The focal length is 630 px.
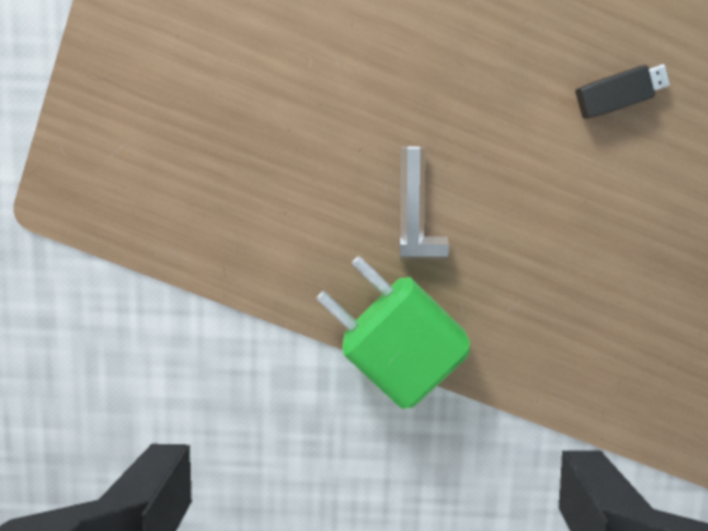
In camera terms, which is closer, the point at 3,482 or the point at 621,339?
the point at 621,339

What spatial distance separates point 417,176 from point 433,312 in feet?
0.166

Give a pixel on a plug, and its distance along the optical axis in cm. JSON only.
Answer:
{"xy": [621, 90], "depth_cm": 22.6}

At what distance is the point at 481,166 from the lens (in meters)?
0.241

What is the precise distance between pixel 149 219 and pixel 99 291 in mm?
37

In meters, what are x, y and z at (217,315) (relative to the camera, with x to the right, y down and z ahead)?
(-0.055, 0.020, 0.259)

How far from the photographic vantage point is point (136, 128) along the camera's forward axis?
0.797 ft

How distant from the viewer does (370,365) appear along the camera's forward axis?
234 mm

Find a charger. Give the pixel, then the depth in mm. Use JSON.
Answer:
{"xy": [401, 339], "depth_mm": 231}

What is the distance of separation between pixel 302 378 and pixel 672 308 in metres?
0.152

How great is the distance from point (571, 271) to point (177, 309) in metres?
0.158

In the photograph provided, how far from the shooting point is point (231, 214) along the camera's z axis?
24.9 centimetres

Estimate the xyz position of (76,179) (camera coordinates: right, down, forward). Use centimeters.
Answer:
(-10.7, -3.3, 24.8)

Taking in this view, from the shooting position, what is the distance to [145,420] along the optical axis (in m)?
0.269

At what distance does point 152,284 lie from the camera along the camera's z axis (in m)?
0.257

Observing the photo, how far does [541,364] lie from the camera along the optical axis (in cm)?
25.7

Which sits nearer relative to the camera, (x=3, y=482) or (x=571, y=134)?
(x=571, y=134)

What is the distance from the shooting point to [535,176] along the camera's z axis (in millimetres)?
242

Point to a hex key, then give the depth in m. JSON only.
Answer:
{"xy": [415, 210], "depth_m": 0.238}
